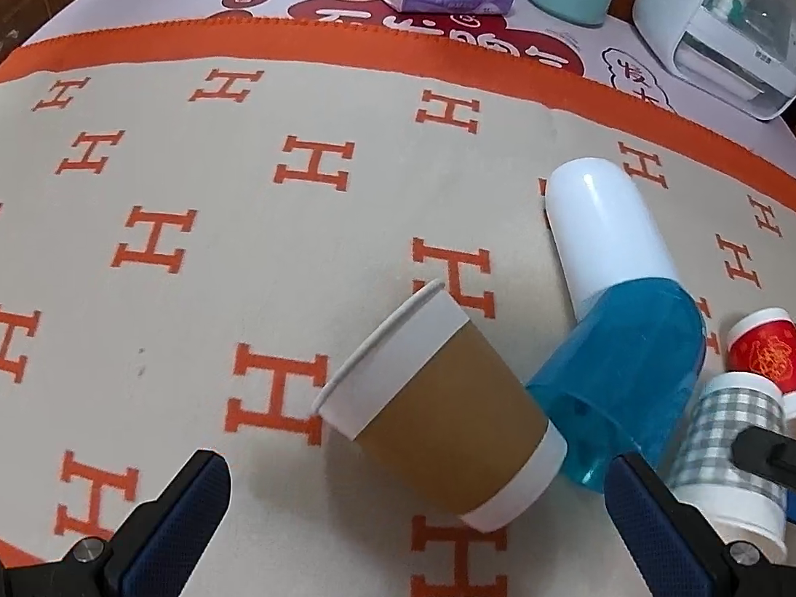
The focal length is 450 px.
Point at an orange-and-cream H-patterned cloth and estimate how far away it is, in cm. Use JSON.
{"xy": [122, 242], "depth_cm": 22.0}
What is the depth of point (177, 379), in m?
0.196
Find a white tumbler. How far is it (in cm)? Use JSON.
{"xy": [610, 228], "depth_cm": 21.7}
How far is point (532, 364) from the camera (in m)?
0.233
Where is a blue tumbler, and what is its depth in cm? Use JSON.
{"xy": [624, 374], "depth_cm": 17.1}
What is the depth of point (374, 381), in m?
0.150
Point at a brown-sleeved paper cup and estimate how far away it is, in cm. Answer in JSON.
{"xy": [443, 410], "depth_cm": 15.2}
